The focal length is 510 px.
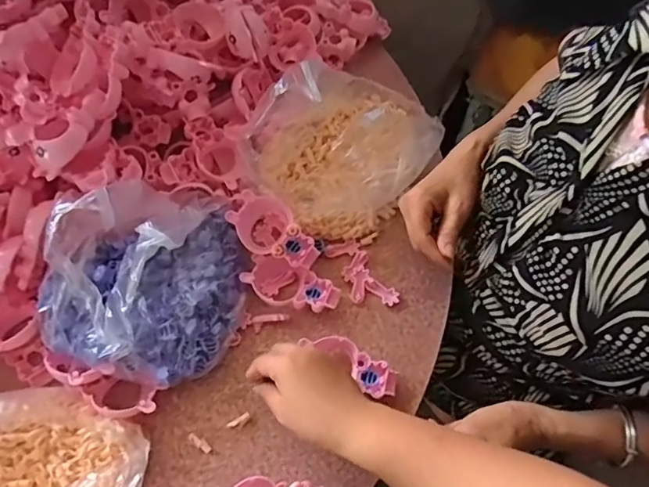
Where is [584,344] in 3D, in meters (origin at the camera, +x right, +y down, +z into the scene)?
(0.202, 0.078, 0.398)

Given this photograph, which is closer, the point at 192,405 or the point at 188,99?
the point at 192,405

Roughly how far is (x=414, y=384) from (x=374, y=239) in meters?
0.17

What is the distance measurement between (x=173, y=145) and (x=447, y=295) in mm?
367

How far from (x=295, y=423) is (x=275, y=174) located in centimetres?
28.9

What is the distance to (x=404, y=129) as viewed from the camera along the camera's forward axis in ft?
2.03

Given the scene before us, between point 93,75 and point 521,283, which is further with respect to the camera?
point 93,75

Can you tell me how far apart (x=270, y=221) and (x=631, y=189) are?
0.35 metres

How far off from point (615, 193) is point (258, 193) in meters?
0.33

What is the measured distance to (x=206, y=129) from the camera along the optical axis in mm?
607

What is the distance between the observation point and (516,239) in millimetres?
449

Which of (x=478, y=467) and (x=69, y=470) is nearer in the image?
(x=478, y=467)

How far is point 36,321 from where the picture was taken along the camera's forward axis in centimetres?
49.6

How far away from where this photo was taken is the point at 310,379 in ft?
1.34

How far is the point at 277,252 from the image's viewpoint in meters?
0.55

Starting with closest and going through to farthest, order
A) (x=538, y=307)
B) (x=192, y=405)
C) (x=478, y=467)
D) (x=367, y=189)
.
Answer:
(x=478, y=467)
(x=538, y=307)
(x=192, y=405)
(x=367, y=189)

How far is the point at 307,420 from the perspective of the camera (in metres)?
0.40

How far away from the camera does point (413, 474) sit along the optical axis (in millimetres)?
364

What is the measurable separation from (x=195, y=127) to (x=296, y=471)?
393mm

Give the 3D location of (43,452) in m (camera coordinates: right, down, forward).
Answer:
(-0.259, 0.193, 0.471)

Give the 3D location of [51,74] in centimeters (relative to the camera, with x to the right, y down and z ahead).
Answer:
(-28.8, -17.8, 53.9)

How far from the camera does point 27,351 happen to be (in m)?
0.53

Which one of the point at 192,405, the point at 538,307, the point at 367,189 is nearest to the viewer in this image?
the point at 538,307
